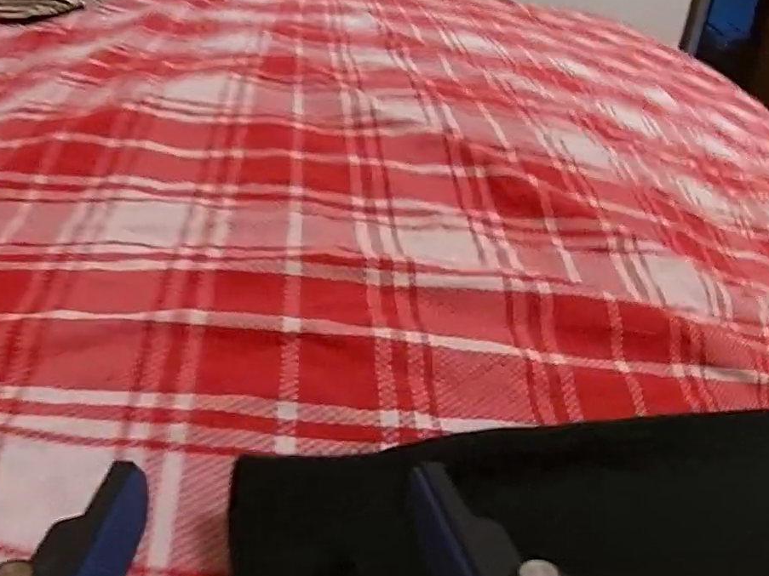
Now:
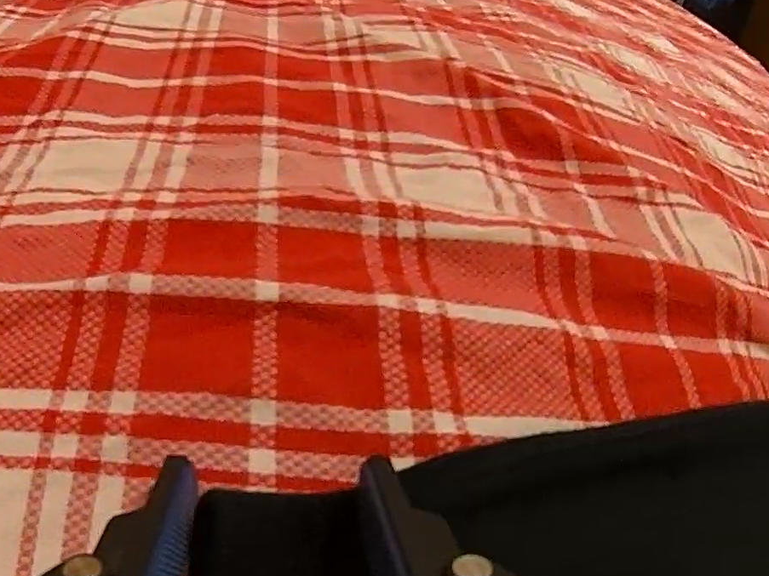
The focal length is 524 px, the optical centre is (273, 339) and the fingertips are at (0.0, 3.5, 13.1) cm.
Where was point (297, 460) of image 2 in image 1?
[311, 444]
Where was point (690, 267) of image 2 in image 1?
[649, 305]
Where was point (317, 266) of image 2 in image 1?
[330, 307]
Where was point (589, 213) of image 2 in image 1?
[562, 262]
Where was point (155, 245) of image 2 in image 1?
[206, 289]
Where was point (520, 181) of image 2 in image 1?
[503, 237]
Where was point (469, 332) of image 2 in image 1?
[445, 356]
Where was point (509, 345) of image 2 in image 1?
[478, 367]
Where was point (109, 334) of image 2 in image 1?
[172, 353]
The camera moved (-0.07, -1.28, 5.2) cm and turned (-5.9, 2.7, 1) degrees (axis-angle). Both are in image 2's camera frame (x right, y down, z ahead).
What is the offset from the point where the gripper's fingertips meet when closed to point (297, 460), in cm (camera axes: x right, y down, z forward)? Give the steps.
In image 1: (311, 444)
Lens distortion: small
With the camera's turn undone = (311, 444) rotated by (5.9, -2.7, -1) degrees = (287, 388)
Parallax in y = 388 - 460 = -72 px
Pixels from centre = 388 - 339 = 49 px
Depth = (focal length * move down - pixels from centre * move ahead) / parallax = (524 * (-1.28) - 49 * 5.2) / (-72) = (-670.72 - 254.8) / (-72) = -925.52 / (-72) = 12.9 cm
Right of the camera = (x - centre x) * depth / focal length = (297 - 273) * 12.9 / 524 = 0.6 cm
Down from the camera = (y - centre y) * depth / focal length = (460 - 339) * 12.9 / 524 = 3.0 cm
From the fingertips = (right, down, depth) - fingertips = (0.6, 3.0, 12.9) - (0.0, 3.5, 13.1) = (0.6, -0.5, -0.2) cm
Between the fingers? yes
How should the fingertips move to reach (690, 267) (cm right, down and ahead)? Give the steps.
In image 1: (649, 305)
Lens distortion: too large to triangulate
Estimated depth ≈ 17.7 cm
Right of the camera ≈ 18.6 cm
Down from the camera ≈ -3.2 cm
From the fingertips = (right, down, depth) - fingertips = (18.6, -3.2, 17.7) - (0.0, 3.5, 13.1) = (18.6, -6.7, 4.6) cm
Between the fingers? no
